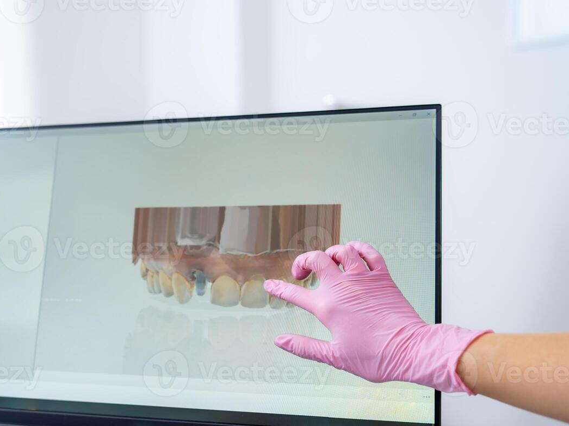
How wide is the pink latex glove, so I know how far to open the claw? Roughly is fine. About 0.09 m.
